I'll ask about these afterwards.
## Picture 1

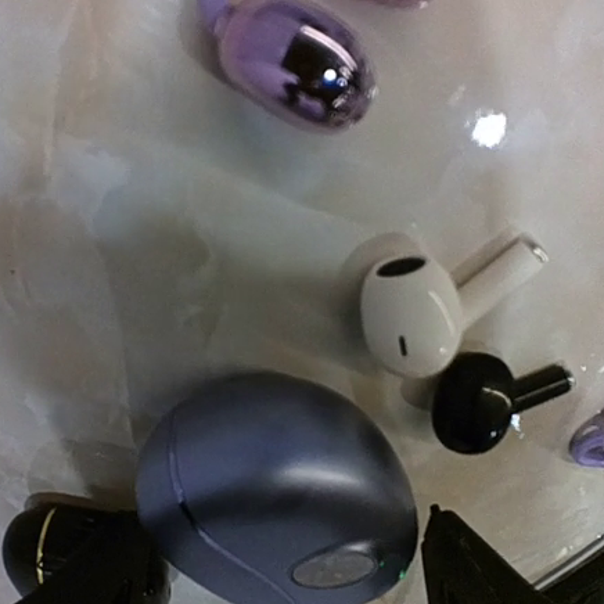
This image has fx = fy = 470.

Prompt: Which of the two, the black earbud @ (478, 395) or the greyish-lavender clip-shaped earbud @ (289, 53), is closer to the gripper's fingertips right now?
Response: the black earbud

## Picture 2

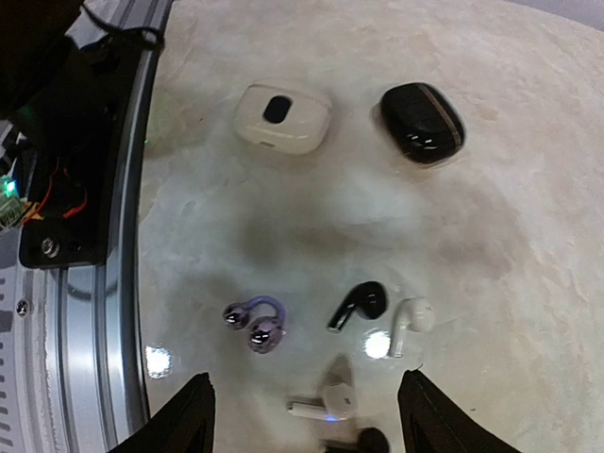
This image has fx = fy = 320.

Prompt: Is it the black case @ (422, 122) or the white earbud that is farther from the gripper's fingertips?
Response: the black case

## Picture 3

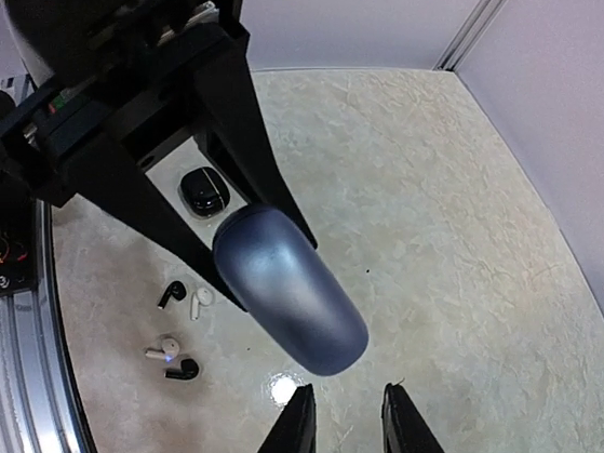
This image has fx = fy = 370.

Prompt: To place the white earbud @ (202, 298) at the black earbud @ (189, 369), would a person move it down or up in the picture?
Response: down

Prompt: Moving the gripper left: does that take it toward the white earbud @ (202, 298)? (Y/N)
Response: Y

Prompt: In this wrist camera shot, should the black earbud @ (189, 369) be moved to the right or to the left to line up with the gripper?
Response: right

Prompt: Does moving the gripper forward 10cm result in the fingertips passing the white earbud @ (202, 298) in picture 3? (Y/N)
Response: N

